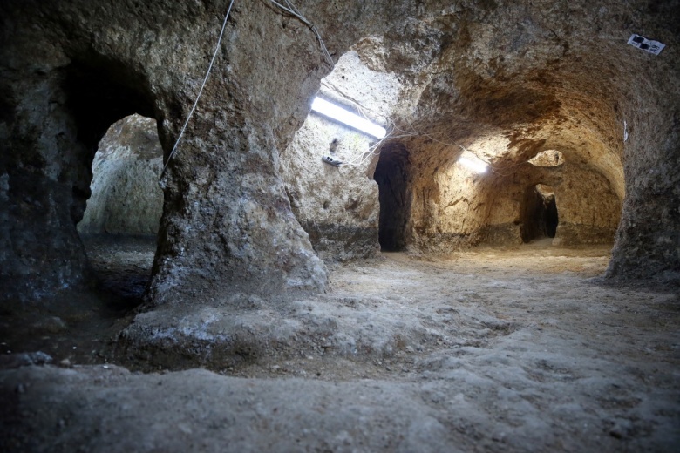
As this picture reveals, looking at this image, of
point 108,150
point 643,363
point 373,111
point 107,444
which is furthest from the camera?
point 108,150

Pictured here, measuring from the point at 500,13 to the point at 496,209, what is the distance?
20.8 feet

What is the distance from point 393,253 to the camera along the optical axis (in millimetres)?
7148

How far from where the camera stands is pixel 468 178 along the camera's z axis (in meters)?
8.27

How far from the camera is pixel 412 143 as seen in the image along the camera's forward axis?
664 centimetres

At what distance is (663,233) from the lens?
3830mm

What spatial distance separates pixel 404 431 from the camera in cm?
120

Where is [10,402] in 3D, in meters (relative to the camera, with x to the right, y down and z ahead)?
(-1.08, 0.58, 1.12)

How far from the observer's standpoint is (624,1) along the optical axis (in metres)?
3.71

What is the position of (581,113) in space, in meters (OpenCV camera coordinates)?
(4.16, -1.94, 5.88)

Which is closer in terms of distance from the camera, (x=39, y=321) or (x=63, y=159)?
(x=39, y=321)

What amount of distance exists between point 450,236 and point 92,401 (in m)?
7.87

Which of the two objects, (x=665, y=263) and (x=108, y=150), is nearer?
(x=665, y=263)

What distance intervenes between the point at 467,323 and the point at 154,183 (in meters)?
8.36

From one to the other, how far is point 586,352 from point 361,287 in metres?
2.31

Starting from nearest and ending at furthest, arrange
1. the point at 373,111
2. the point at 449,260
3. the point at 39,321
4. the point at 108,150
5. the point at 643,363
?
1. the point at 643,363
2. the point at 39,321
3. the point at 373,111
4. the point at 449,260
5. the point at 108,150

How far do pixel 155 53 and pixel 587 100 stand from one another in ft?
19.9

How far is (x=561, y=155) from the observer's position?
375 inches

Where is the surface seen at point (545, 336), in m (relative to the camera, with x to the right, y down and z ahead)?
(1.36, 0.73, 2.26)

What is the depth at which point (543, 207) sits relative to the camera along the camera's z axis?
13477 mm

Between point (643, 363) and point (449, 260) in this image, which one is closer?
point (643, 363)

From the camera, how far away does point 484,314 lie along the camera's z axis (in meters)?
2.84

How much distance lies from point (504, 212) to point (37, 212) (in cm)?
1024
